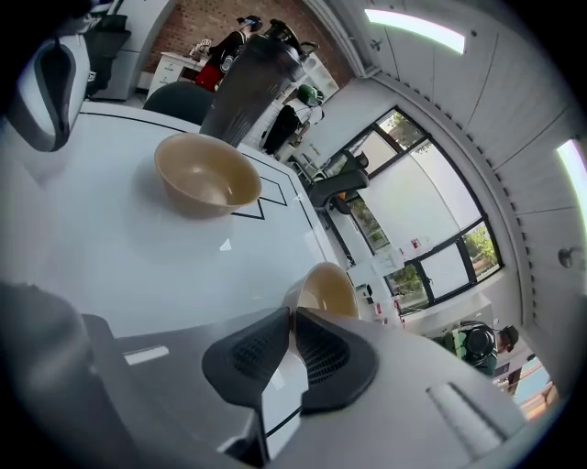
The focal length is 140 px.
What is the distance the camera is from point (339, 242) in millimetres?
2586

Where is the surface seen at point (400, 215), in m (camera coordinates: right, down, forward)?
(1.939, -0.389, 2.137)

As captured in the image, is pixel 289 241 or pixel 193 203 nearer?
pixel 193 203

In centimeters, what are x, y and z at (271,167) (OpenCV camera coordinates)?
(-5.7, -18.4, 33.8)

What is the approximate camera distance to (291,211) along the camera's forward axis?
291mm

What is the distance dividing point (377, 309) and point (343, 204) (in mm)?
1860

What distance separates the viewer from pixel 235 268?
148 millimetres

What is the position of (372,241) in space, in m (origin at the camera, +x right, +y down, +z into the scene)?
(1.586, 0.086, 2.552)

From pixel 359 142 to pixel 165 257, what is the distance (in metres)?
3.44

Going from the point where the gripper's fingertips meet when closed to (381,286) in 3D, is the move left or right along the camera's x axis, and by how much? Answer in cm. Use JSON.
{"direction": "right", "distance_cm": 144.6}

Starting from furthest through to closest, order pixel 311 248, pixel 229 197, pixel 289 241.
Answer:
pixel 311 248
pixel 289 241
pixel 229 197

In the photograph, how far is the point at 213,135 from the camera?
0.17m

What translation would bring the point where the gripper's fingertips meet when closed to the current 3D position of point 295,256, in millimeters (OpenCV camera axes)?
(11, -20, 121)

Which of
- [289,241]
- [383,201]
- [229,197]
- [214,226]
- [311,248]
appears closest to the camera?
[214,226]

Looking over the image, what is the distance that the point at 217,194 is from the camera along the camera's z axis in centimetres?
17.1

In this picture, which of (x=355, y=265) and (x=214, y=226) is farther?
(x=355, y=265)

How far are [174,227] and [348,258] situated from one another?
2664mm

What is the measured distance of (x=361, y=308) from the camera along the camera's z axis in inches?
75.89

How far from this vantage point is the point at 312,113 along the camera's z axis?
179.9 cm

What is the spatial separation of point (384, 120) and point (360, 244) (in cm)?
261.4

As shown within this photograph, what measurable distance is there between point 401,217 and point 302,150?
2.44 metres

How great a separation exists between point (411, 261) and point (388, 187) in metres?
1.43

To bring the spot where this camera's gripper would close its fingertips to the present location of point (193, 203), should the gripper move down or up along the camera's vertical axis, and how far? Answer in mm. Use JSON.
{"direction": "up", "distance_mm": 84}

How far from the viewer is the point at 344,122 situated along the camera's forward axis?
238.2cm

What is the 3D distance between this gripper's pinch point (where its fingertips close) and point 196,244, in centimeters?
10.8

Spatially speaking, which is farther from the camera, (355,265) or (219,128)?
(355,265)

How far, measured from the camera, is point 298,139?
225.6 cm
